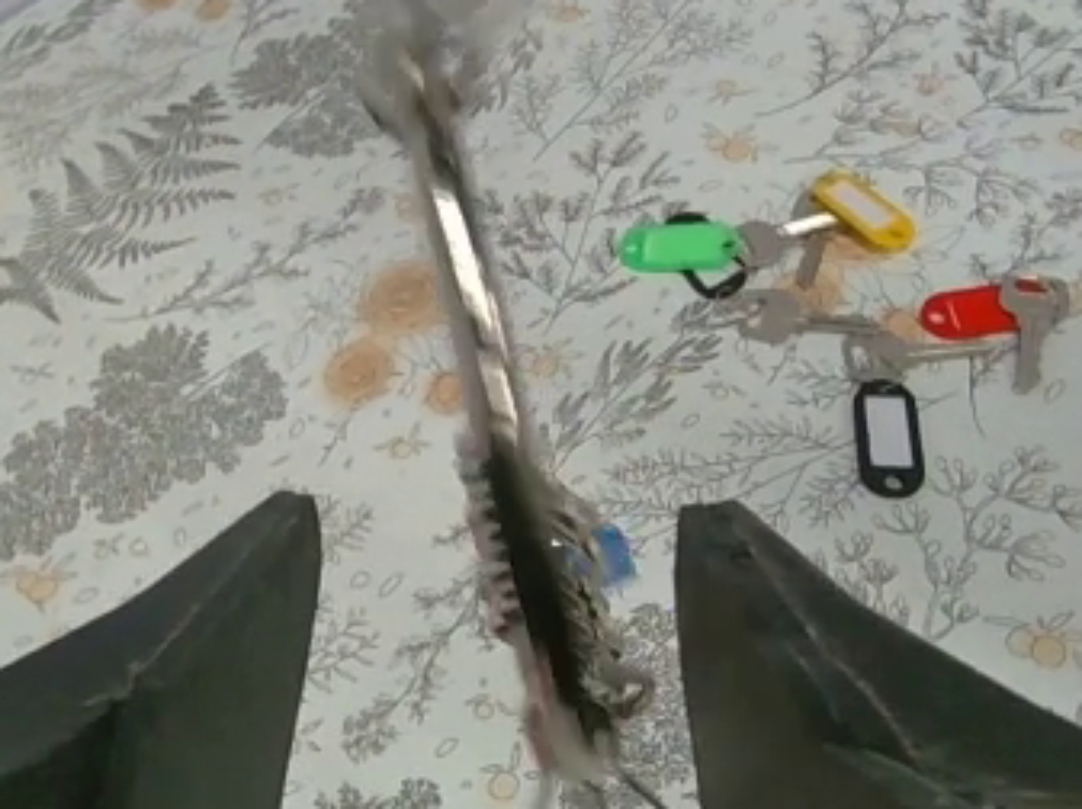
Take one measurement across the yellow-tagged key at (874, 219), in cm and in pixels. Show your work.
Real size ≈ 4.7 cm
Endpoints: (820, 179), (911, 246)
Apparent size = √((911 - 820)² + (246 - 179)²) = 113 px
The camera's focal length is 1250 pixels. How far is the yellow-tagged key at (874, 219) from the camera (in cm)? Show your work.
Depth = focal length · real size / apparent size = 1250 · 4.7 / 113 = 52.0 cm
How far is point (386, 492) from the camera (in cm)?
45.6
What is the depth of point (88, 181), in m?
0.59
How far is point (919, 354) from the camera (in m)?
0.46
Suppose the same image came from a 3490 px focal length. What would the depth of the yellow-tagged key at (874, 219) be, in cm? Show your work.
Depth = focal length · real size / apparent size = 3490 · 4.7 / 113 = 145.2 cm
